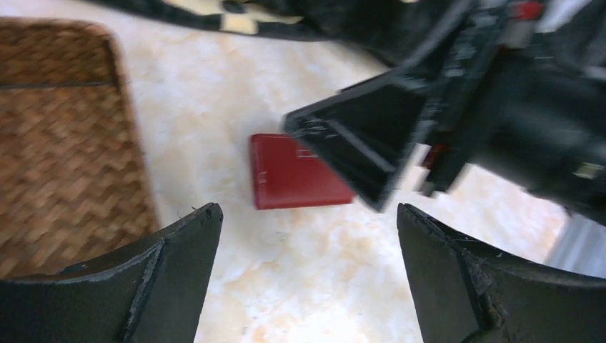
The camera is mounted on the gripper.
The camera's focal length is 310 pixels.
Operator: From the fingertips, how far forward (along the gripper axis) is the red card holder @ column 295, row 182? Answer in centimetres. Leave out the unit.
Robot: 10.5
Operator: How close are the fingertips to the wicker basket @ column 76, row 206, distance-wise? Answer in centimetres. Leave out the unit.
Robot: 20.1
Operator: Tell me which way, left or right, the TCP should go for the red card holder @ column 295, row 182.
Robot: left
